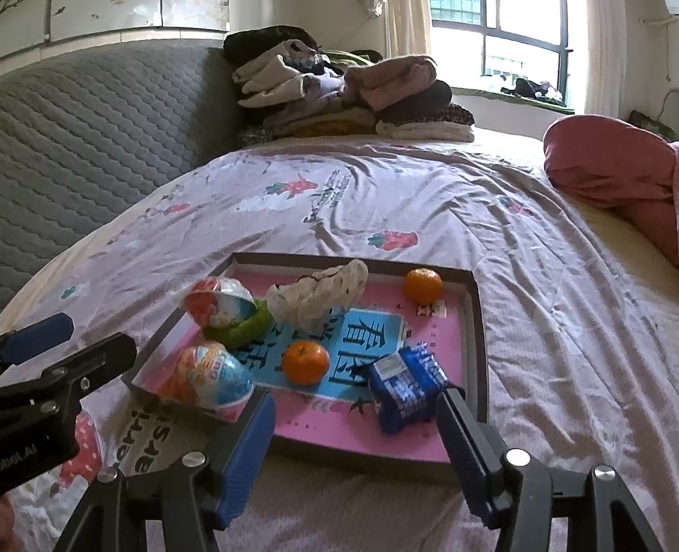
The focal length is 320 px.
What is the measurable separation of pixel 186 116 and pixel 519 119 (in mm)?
2514

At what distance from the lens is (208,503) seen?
5.8 centimetres

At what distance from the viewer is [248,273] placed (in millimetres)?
400

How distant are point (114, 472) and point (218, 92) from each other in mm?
1427

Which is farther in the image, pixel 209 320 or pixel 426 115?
pixel 426 115

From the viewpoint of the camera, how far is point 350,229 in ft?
1.58

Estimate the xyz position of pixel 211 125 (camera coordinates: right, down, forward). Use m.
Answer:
(-0.512, -0.613, 1.100)

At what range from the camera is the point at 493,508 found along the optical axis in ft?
0.17

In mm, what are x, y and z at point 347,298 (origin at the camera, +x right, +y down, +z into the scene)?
(7, 20, 285)

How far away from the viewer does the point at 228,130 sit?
119.1 centimetres

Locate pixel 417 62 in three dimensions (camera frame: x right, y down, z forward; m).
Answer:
(0.275, -0.818, 0.974)

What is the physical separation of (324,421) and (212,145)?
1207 millimetres

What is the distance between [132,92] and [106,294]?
0.77m

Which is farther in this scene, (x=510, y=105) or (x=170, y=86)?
(x=510, y=105)

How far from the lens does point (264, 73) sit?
110.4 cm

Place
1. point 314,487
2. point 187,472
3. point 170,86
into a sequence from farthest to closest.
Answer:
point 170,86, point 314,487, point 187,472

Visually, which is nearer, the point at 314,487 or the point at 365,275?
the point at 314,487

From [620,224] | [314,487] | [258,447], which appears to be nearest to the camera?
[258,447]

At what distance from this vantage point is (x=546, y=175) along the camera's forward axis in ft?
2.22

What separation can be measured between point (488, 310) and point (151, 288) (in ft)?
1.41

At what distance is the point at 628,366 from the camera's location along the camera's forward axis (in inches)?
8.06

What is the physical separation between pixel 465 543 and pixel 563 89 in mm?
3740

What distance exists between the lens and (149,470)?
18.0 cm
